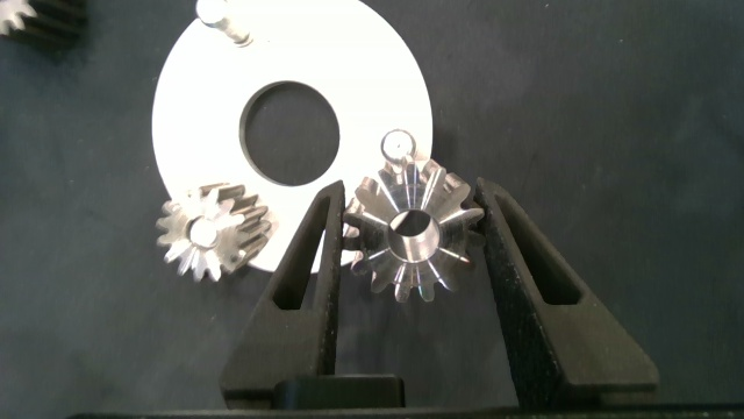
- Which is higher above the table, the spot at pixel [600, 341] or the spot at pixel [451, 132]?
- It's the spot at pixel [600, 341].
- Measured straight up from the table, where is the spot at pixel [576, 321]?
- It's 11.8 cm up.
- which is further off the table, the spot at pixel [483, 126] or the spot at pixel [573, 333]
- The spot at pixel [573, 333] is higher.
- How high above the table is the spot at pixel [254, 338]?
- It's 12.5 cm up.
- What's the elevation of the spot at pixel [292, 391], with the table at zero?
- It's 13.5 cm up.
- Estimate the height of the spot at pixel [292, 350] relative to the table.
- Its height is 12.7 cm.
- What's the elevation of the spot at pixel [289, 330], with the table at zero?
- Its height is 12.3 cm.
